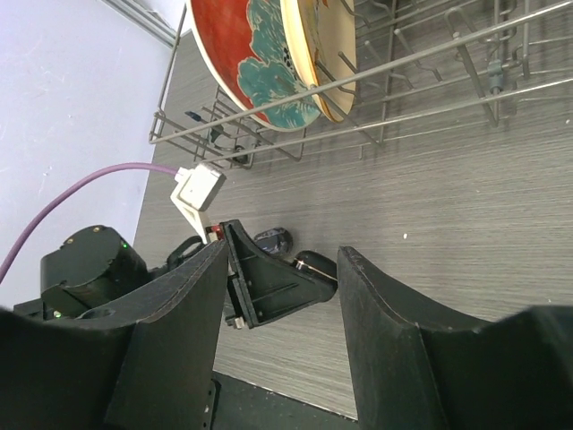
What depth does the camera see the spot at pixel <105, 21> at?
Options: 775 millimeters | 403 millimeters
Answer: 775 millimeters
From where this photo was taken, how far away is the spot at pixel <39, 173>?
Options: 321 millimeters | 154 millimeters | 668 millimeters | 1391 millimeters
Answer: 668 millimeters
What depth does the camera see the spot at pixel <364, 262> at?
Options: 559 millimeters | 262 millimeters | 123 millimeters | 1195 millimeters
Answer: 123 millimeters
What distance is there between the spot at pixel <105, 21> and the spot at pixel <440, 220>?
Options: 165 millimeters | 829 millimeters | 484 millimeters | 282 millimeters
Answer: 829 millimeters
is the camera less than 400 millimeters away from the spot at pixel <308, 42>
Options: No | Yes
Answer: Yes
